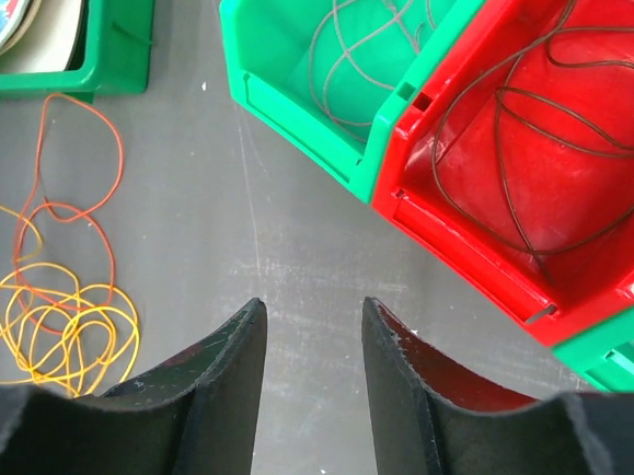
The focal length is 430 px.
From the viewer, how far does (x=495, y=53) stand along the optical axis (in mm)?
199

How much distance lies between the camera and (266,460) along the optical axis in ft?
1.004

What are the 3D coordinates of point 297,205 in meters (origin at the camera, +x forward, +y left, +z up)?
(0.301, 0.014, 0.022)

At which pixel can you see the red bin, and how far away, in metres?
(468, 240), 0.213 metres

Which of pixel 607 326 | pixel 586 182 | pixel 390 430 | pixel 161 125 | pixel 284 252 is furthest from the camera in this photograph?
pixel 161 125

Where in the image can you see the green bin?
(303, 103)

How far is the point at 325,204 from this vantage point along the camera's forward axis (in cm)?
29.3

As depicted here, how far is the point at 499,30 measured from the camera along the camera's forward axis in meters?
0.186

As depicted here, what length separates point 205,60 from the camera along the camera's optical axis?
33.4cm

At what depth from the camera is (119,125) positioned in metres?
0.366

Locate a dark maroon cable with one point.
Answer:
(544,125)

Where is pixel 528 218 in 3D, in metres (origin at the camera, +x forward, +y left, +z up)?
(0.242, -0.121, 0.011)

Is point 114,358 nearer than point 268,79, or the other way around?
point 268,79

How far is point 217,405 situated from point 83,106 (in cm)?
39.0

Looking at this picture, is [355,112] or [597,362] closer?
[597,362]

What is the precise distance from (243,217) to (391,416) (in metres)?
0.245

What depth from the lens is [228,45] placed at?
0.828 feet

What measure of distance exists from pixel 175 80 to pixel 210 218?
4.55 inches

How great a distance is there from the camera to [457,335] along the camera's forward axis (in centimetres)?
25.8
